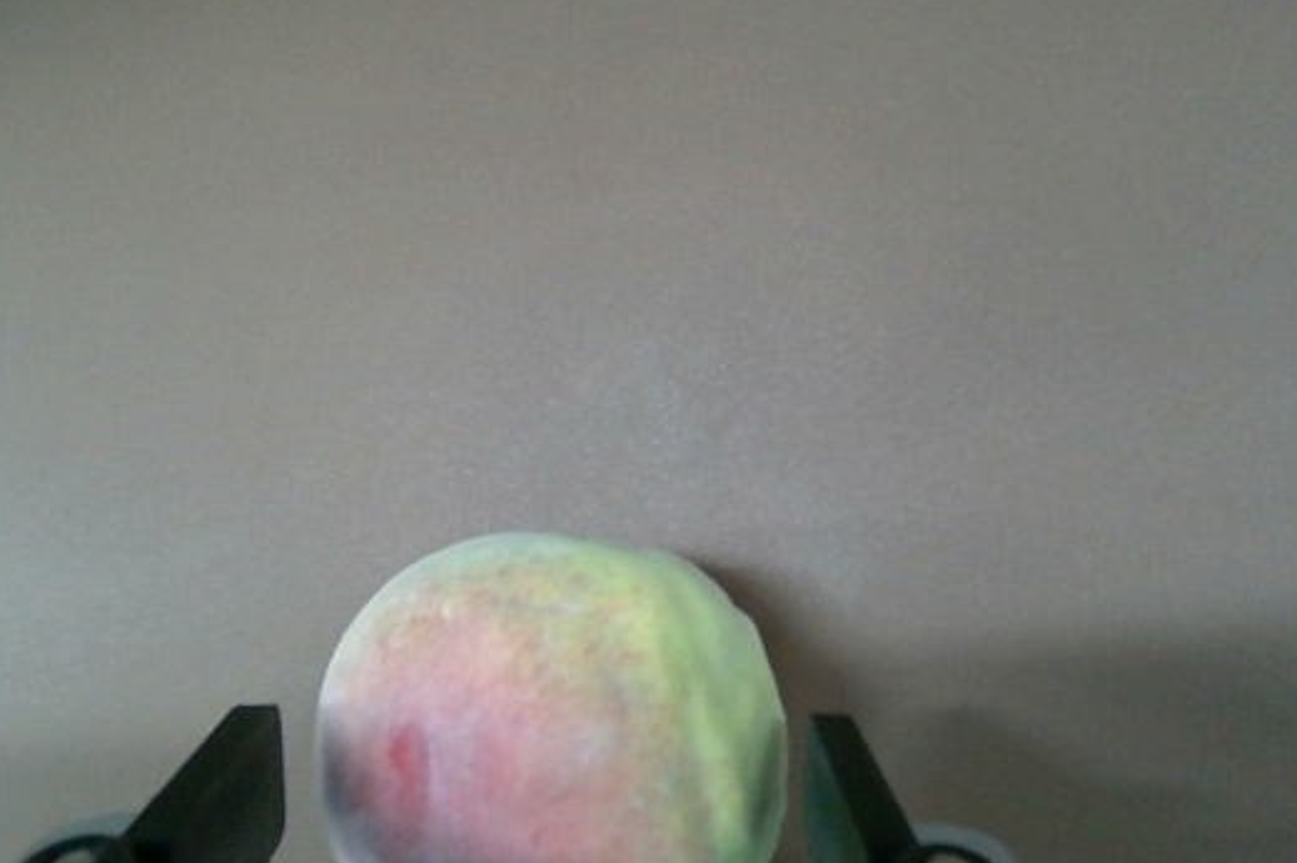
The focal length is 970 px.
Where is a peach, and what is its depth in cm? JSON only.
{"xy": [549, 732], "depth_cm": 13.3}
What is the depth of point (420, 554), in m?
0.215
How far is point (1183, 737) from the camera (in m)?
0.165
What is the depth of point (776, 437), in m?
0.196
